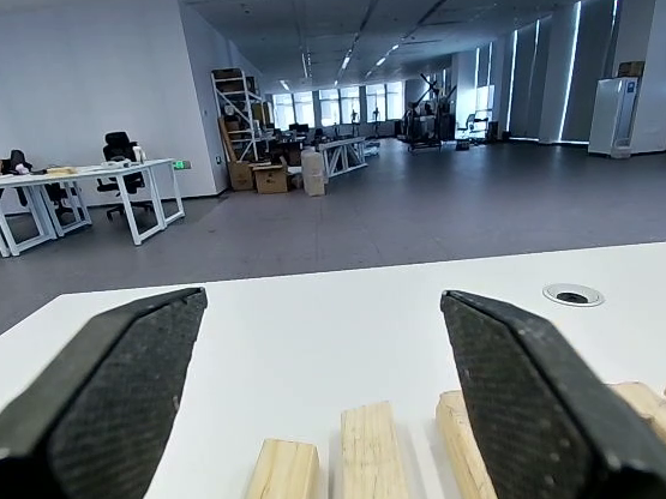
Next: the spot at pixel x=557, y=253 or the spot at pixel x=460, y=463, which is closer to the camera?
Answer: the spot at pixel x=460, y=463
What distance is the spot at pixel x=359, y=431 from the camera at in m?
Answer: approximately 0.226 m
Camera distance of the spot at pixel x=405, y=358 in m?
Answer: approximately 0.333 m
I'm trying to tell which is farther from the camera, the spot at pixel x=174, y=377 or the spot at pixel x=280, y=295.
Answer: the spot at pixel x=280, y=295
At what distance from the camera does the spot at pixel x=43, y=330 appear in m?
Answer: approximately 0.443 m
